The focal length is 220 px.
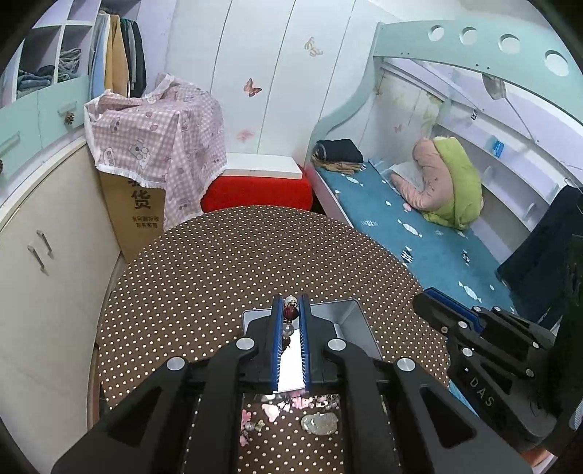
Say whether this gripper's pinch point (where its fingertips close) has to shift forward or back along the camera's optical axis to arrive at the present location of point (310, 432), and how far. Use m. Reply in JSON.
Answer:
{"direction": "forward", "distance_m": 0.067}

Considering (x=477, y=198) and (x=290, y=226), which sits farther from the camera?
(x=477, y=198)

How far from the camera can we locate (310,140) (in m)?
1.612

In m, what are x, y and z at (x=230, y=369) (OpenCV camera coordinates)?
(-0.020, 0.040, 0.063)

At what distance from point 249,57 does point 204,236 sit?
4.609 feet

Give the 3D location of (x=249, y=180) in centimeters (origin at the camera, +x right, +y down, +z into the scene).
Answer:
(-27.3, -40.4, 136.0)

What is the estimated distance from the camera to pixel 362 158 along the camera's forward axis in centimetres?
150.3

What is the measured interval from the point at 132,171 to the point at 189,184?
270mm

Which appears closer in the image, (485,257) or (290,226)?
(290,226)

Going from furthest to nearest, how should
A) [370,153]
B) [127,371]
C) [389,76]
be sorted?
[370,153] → [389,76] → [127,371]

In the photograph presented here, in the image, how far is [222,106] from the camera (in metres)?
1.299

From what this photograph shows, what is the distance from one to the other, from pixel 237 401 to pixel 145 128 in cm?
95.0

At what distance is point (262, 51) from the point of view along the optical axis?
1.079 metres

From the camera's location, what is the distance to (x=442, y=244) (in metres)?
1.144

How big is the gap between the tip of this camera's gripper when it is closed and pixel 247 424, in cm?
18.8

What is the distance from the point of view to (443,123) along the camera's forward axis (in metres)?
1.533

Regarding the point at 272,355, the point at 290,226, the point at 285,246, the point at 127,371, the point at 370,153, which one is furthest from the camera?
the point at 370,153

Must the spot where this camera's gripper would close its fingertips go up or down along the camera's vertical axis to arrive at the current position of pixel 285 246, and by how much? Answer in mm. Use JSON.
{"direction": "up", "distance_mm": 31}

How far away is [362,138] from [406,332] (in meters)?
1.739

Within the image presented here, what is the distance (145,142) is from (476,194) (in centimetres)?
191.5

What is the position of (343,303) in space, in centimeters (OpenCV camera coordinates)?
(6.5, 7.7, 28.1)

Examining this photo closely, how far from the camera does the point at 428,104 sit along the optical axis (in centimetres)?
148.2

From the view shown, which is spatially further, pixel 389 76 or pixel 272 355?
pixel 389 76

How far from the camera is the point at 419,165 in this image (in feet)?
4.608

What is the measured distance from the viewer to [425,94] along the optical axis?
4.620ft

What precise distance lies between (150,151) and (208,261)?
666 millimetres

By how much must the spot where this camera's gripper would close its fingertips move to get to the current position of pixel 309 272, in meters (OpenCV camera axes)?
(0.030, 0.015, 0.263)
